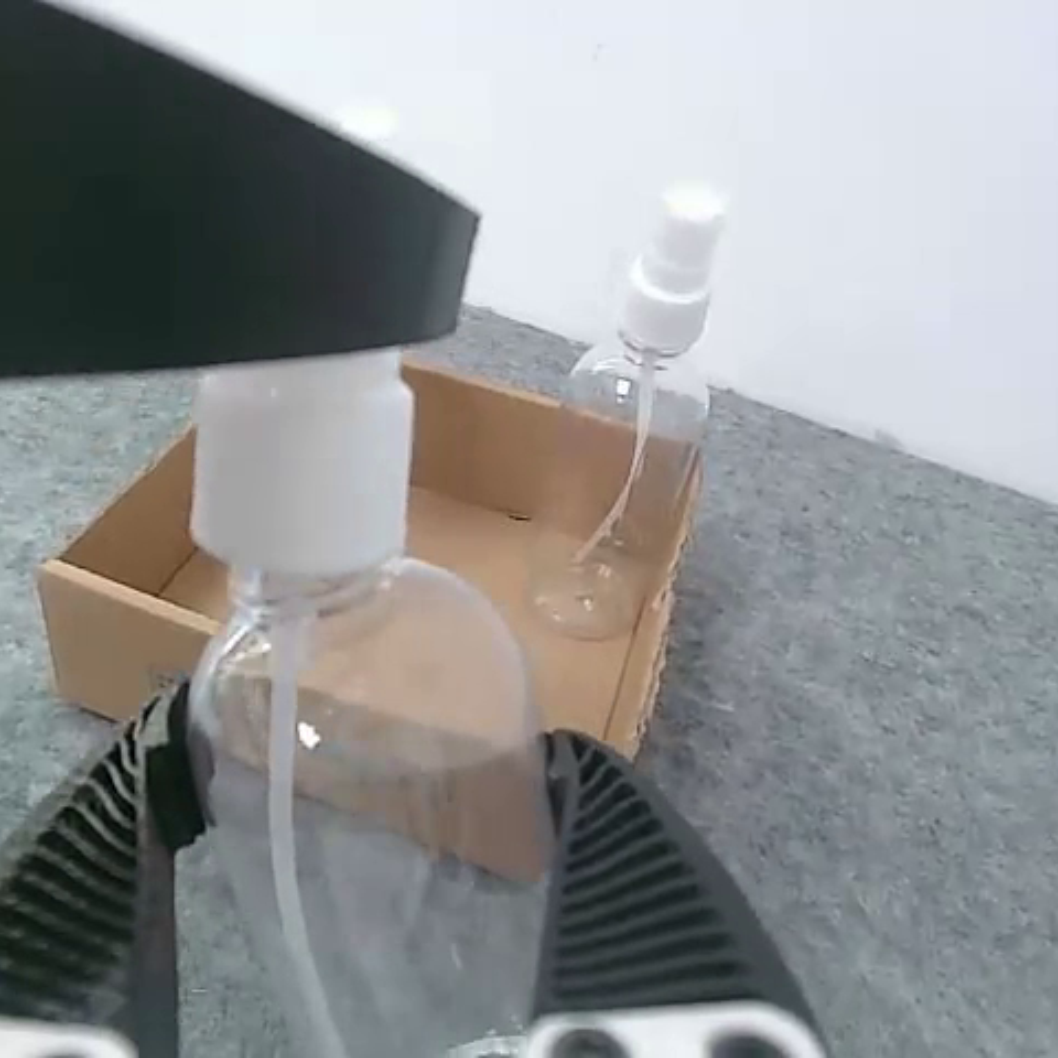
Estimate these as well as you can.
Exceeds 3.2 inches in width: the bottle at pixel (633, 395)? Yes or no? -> No
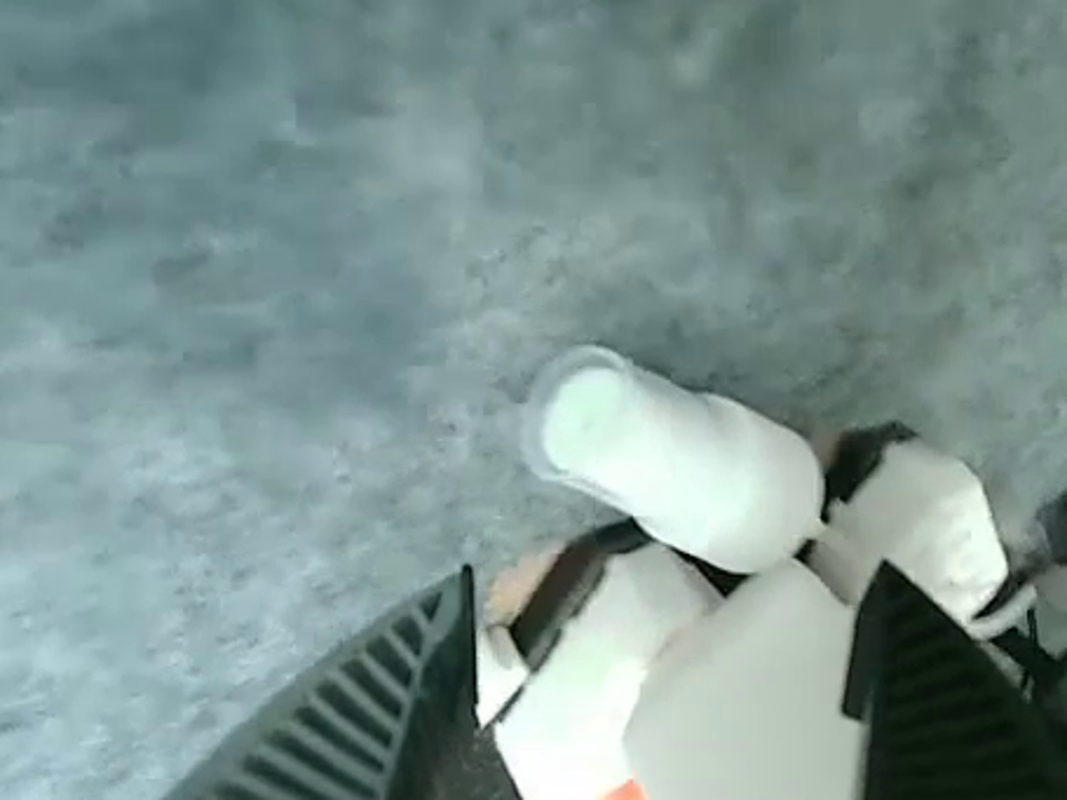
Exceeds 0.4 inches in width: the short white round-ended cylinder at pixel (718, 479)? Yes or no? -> Yes
